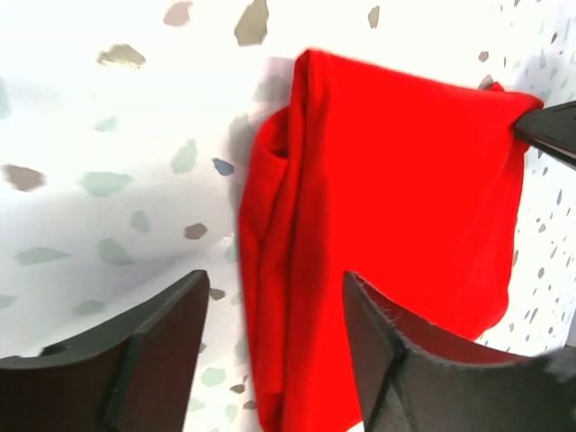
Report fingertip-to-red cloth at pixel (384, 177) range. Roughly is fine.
4 inches.
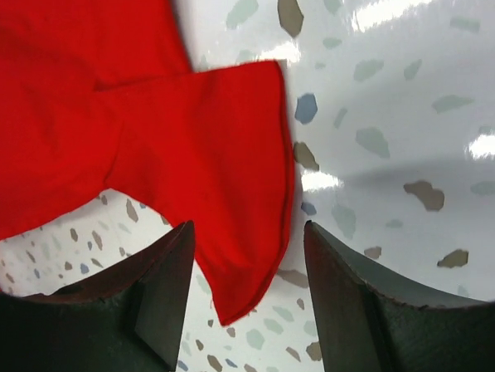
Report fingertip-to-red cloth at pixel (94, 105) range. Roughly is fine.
7 inches.
